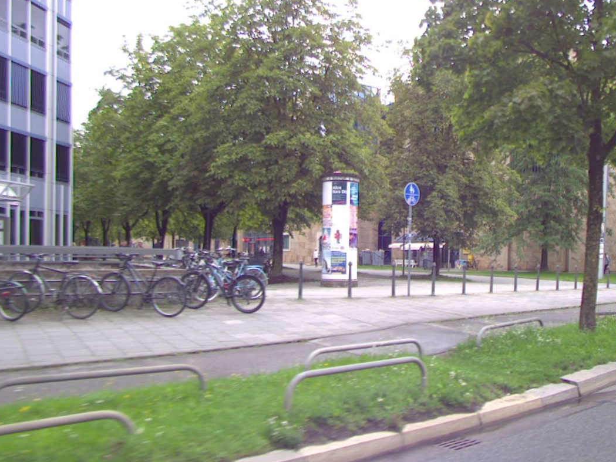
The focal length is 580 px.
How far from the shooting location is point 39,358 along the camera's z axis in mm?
7121

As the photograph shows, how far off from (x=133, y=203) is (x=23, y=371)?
108 ft

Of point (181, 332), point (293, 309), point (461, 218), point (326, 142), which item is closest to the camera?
point (181, 332)

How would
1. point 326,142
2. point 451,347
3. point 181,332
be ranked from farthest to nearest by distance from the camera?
1. point 326,142
2. point 181,332
3. point 451,347

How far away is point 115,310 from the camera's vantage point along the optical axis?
10988 mm

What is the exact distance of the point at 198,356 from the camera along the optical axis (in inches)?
305

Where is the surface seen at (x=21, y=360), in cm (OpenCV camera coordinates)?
(-328, 144, 701)

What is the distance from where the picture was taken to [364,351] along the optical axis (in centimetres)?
724

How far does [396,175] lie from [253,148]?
9524 millimetres

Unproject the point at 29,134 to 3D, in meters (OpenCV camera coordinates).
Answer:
(-13.11, -4.35, 29.40)

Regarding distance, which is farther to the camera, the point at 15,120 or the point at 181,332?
the point at 15,120

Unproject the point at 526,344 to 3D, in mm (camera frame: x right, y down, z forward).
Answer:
(3236, 1618, 8277)

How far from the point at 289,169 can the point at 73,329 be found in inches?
568

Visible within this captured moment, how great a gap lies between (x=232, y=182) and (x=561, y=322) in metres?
16.9

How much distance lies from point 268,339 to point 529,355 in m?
3.82

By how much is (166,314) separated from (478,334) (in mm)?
5628

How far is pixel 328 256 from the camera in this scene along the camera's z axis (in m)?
21.8

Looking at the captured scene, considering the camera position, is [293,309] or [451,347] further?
[293,309]

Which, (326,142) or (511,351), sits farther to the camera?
(326,142)

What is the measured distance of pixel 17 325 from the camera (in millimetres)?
9333

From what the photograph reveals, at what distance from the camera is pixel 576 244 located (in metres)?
47.1

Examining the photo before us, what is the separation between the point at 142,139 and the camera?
102 ft

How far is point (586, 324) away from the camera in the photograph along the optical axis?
9230 millimetres
